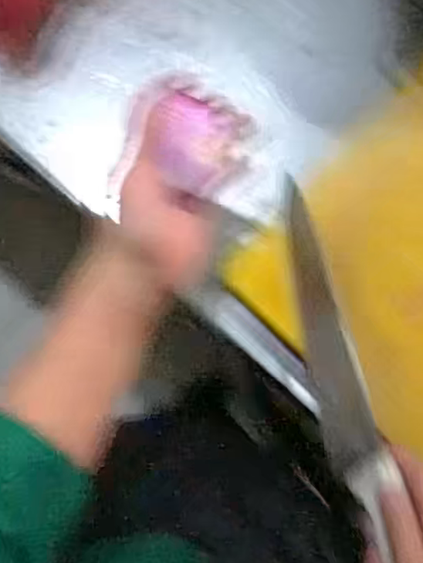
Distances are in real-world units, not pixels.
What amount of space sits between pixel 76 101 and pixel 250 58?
0.166 metres

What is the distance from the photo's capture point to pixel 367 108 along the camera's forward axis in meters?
0.561

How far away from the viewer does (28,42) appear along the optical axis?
0.545 metres

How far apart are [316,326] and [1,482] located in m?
0.258

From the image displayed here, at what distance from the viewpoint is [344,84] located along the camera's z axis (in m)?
0.564

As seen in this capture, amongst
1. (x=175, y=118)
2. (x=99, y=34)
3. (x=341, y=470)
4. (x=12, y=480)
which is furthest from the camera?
(x=99, y=34)

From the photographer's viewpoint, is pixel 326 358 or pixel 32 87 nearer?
pixel 326 358

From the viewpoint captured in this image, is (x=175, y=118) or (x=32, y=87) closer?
(x=175, y=118)

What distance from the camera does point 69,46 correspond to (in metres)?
0.552

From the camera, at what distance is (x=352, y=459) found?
44.3 cm

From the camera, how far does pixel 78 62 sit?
1.830 feet

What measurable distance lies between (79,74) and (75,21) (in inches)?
1.73

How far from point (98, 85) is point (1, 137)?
0.336 ft

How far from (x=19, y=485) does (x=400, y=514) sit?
246 mm

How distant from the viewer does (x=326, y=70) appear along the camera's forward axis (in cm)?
56.8

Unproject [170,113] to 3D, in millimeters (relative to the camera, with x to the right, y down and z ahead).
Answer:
(-25, -101, 374)

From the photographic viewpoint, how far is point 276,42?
1.892 feet

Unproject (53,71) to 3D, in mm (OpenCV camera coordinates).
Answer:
(-141, -188, 556)

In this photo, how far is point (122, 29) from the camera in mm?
561

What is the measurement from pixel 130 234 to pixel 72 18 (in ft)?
0.908

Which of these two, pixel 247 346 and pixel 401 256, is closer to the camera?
pixel 247 346

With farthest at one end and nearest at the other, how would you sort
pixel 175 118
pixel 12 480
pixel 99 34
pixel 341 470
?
pixel 99 34
pixel 341 470
pixel 175 118
pixel 12 480

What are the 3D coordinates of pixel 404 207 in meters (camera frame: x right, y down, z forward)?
(0.183, -0.070, 0.582)
